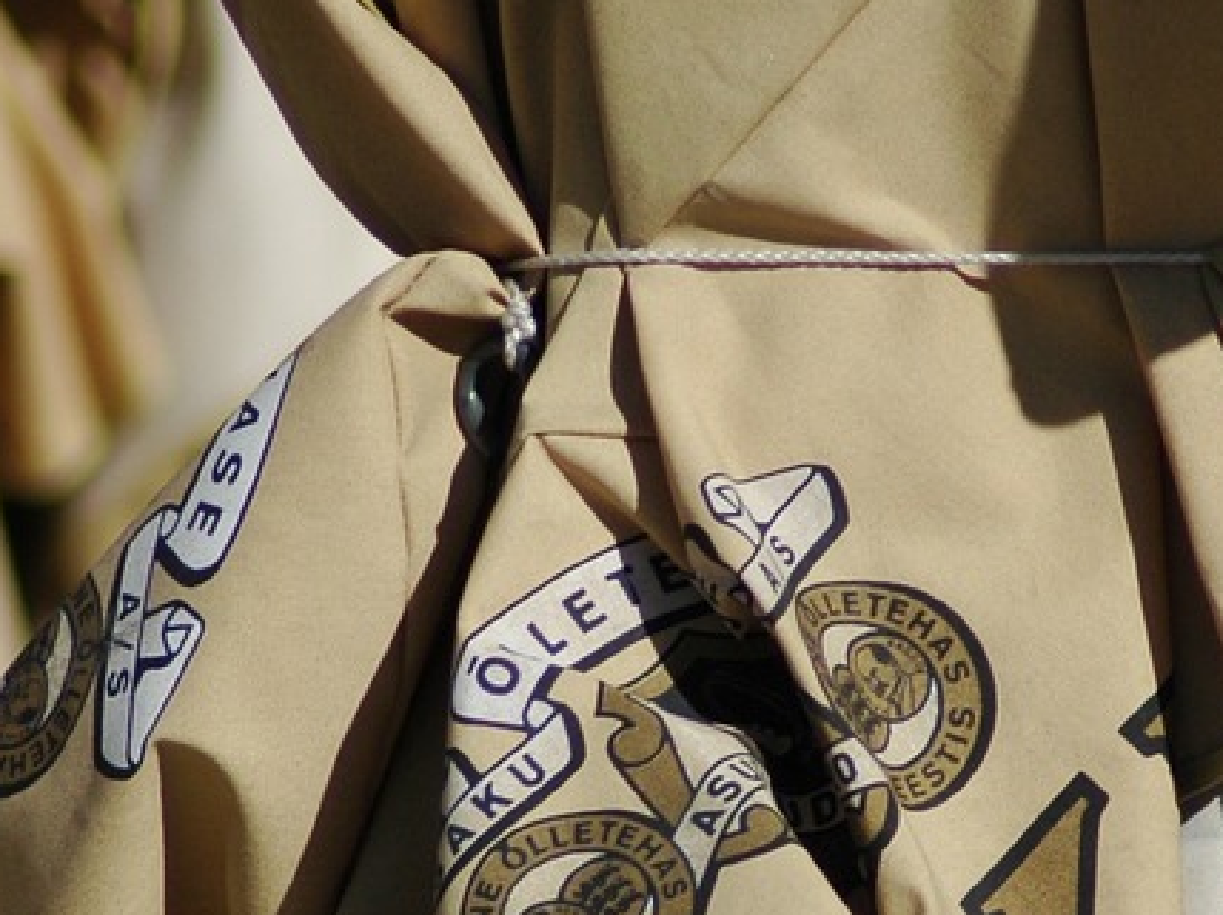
(1) Estimate the camera's range to point <1107, 186>.
(A) 176 centimeters
(B) 93 centimeters
Solution: A
(2) How far are point <637, 822> and the knotted string at <796, 260> from each other?
(A) 28 centimeters
(B) 44 centimeters
(C) 18 centimeters
Solution: C
(3) How far is point <1107, 186> from point <1093, 910>?
(A) 10 centimeters
(B) 21 centimeters
(C) 5 centimeters
Solution: B
(4) what is distance of point <637, 822> to the camera
(A) 327 centimeters
(B) 170 centimeters
Solution: B
(5) camera to the knotted string distance pls
(A) 288 centimeters
(B) 66 centimeters
(C) 108 centimeters
(D) 176 centimeters
Solution: D
(6) Guess how far point <697, 198> is from the lens.
(A) 269 centimeters
(B) 176 centimeters
Solution: B
